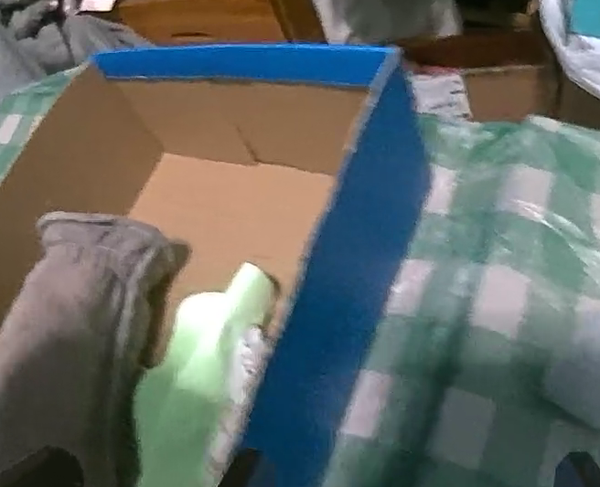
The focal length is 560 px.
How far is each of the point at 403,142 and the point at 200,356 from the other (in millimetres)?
158

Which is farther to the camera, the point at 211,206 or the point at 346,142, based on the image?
the point at 211,206

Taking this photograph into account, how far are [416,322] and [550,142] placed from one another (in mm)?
135

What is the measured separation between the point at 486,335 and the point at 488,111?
50.1 centimetres

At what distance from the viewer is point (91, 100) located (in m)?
0.366

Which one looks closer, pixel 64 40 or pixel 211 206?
pixel 211 206

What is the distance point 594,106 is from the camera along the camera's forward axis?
21.00 inches

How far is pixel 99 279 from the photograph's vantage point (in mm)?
310

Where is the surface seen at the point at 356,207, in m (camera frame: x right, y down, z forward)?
(0.024, -0.015, 0.240)

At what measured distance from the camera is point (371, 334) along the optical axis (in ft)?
0.965

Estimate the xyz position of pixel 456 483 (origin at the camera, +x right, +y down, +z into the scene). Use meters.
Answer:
(0.071, 0.112, 0.238)

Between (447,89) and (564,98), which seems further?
(447,89)

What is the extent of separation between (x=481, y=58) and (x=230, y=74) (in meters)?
0.502

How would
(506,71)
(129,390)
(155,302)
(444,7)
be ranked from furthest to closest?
(444,7)
(506,71)
(155,302)
(129,390)

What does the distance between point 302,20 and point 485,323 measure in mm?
701

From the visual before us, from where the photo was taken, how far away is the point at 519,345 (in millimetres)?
263

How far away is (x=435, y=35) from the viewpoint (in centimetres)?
79.8

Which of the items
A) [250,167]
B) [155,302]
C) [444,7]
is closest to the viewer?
[155,302]

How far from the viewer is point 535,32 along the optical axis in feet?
2.234

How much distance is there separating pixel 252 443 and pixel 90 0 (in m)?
0.997

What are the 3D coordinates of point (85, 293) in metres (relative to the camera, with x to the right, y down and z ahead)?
(-0.121, 0.024, 0.299)

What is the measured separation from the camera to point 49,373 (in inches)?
10.72

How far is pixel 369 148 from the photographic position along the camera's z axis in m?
0.241
